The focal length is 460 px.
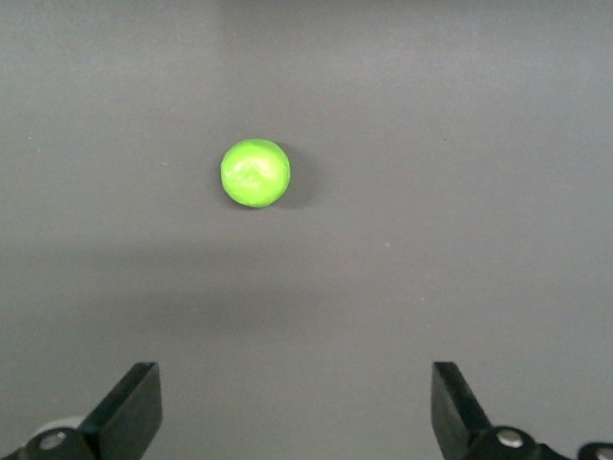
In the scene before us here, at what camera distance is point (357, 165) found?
558 mm

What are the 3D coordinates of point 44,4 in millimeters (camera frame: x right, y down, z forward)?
(-299, -258, 522)

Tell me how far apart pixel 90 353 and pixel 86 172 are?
0.243 metres

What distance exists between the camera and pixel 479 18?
51.4 centimetres

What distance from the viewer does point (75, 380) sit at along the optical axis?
63.8 centimetres

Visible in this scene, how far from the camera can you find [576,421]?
63.5cm

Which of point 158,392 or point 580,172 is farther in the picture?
point 580,172

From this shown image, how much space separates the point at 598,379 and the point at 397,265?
0.323 meters

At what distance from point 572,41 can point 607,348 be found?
0.399 metres

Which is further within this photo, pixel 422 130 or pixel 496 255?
pixel 496 255

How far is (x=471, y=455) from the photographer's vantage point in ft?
0.341

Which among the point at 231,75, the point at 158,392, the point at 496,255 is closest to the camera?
the point at 158,392

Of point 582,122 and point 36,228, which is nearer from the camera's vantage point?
point 582,122

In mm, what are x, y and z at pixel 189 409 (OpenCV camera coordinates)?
(-161, 246, 645)

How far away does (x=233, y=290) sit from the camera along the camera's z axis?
601 mm

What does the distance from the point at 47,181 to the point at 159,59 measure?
207mm

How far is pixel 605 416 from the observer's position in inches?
24.91

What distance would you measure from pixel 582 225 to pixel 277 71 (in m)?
0.421

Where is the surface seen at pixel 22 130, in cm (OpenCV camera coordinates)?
(-34.3, -12.0, 55.9)

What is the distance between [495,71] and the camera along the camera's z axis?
0.527m

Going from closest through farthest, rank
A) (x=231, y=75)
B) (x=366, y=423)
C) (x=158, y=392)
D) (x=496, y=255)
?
(x=158, y=392) < (x=231, y=75) < (x=496, y=255) < (x=366, y=423)

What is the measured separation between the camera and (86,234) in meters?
0.588

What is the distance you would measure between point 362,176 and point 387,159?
0.036 meters
